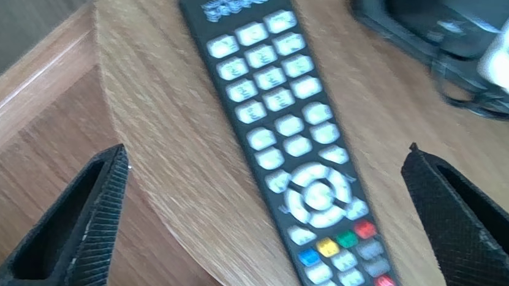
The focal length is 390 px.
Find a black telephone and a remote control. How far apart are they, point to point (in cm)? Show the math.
Black telephone: pixel (497, 11), depth ~ 14.2 cm
Remote control: pixel (235, 5), depth ~ 18.6 cm
Gap across the image ~ 9.7 cm
Depth gap = 18.6 - 14.2 = 4.4 cm
Distance = sqrt(gap across the image**2 + depth gap**2) = sqrt(9.7**2 + 4.4**2) = 10.7 cm
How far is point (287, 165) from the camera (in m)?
0.19
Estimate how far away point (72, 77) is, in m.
0.27
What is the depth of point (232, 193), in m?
0.20
